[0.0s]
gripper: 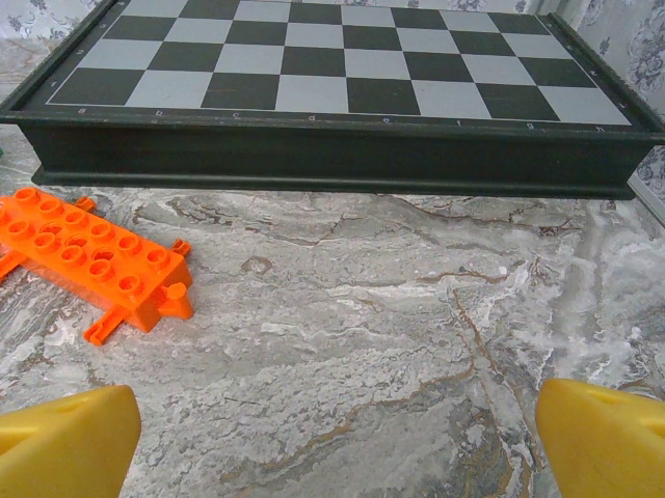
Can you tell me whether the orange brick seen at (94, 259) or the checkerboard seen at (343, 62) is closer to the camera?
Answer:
The orange brick.
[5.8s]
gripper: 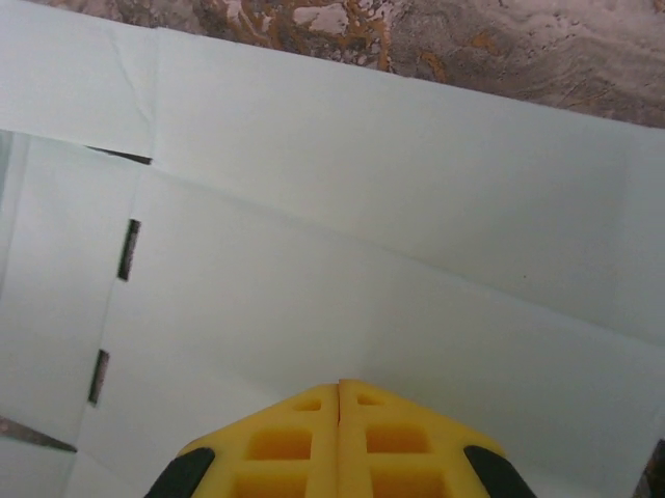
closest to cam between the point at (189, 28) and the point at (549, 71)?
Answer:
The point at (549, 71).
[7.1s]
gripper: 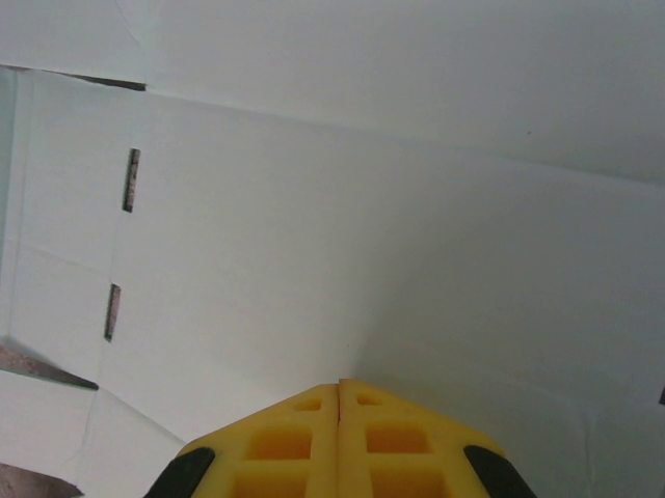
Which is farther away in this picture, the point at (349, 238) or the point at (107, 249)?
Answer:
The point at (107, 249).
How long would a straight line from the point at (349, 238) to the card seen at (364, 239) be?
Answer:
0.4 cm.
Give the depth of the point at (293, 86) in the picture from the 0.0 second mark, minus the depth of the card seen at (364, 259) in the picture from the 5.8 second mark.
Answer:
13.0 cm.
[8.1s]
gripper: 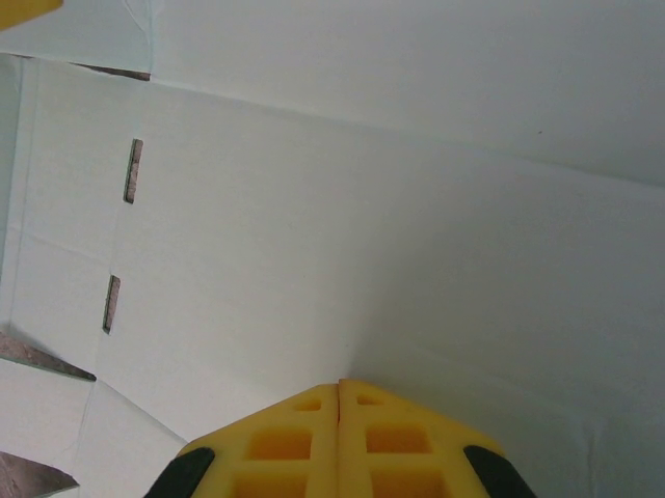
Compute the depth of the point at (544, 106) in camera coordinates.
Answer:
7.5 cm.
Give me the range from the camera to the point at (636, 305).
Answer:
7.1 cm.
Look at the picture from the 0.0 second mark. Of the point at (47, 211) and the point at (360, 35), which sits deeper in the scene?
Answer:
The point at (360, 35).
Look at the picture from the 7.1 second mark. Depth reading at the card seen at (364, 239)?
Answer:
9.7 cm.
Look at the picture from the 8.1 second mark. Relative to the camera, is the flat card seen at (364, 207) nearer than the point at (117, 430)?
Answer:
Yes.
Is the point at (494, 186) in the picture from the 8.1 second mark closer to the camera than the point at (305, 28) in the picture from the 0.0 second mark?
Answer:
Yes.
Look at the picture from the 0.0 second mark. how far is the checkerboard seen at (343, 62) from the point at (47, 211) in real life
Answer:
18.6 cm.
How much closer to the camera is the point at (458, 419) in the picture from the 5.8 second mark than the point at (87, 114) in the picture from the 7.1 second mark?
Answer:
3.7 cm.
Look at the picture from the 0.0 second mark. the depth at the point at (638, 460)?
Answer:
6.5 cm.
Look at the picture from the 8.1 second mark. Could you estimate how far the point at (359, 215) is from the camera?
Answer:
9.2 cm.
